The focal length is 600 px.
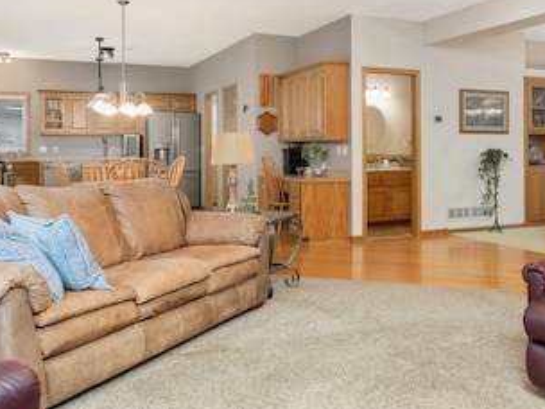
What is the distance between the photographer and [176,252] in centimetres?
415

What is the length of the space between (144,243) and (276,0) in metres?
3.47

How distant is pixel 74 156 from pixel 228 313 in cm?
803

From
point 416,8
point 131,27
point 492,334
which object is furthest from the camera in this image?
point 131,27

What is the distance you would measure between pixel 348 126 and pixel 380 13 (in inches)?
55.0

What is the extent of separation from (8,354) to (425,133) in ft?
18.8

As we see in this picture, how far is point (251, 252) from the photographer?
418 cm

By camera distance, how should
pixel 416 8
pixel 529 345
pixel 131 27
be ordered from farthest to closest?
1. pixel 131 27
2. pixel 416 8
3. pixel 529 345

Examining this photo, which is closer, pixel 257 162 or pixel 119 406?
pixel 119 406

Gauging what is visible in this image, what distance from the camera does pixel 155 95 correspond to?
444 inches

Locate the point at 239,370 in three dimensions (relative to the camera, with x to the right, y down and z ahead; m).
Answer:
(-0.15, 0.84, 3.19)

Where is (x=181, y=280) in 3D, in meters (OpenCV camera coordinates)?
(-0.48, 0.41, 3.48)

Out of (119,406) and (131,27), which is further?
(131,27)

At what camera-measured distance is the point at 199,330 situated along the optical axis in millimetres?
3698

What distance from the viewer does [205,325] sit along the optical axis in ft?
12.2

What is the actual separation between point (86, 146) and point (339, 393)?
9.34 meters

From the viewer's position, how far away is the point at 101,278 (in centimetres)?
323

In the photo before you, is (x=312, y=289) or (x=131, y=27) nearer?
(x=312, y=289)

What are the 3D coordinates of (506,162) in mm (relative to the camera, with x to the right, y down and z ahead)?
(3217, -575, 7783)

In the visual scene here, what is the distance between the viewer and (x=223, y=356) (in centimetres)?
342

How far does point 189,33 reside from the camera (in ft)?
26.9

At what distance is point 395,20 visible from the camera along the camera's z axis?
7072mm

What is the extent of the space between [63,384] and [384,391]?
143 centimetres
